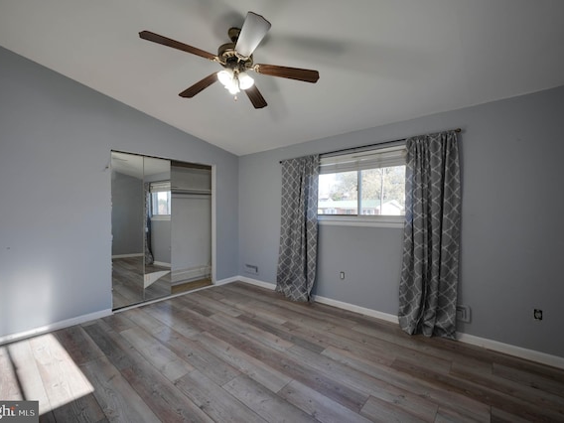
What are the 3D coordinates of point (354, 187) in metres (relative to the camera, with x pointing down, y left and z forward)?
(-0.33, -0.99, 3.24)

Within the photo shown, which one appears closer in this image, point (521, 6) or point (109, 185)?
point (521, 6)

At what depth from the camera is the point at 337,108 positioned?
8.96ft

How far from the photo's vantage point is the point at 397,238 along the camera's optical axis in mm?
2825

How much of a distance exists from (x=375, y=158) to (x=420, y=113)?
664 mm

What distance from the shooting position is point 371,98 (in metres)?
2.48

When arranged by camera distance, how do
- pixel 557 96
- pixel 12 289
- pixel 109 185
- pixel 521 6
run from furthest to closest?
pixel 109 185 → pixel 12 289 → pixel 557 96 → pixel 521 6

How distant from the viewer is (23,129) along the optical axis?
8.53 feet

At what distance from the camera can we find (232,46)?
1771 mm

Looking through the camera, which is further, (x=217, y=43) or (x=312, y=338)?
(x=312, y=338)

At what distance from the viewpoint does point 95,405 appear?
65.8 inches

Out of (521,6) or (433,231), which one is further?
(433,231)

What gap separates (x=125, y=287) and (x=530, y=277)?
456 centimetres

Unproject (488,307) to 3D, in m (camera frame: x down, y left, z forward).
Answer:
(0.92, -1.99, 2.28)

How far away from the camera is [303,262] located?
356 centimetres

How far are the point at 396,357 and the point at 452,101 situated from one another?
2.51 metres

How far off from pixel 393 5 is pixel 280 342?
9.51ft

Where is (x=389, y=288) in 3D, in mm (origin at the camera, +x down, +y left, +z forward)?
(926, -1303, 2873)

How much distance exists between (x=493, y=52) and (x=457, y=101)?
0.62 m

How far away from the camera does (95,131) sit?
9.94 feet

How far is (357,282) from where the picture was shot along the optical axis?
123 inches

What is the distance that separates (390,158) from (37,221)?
4040 millimetres

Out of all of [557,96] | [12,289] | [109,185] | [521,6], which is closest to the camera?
[521,6]
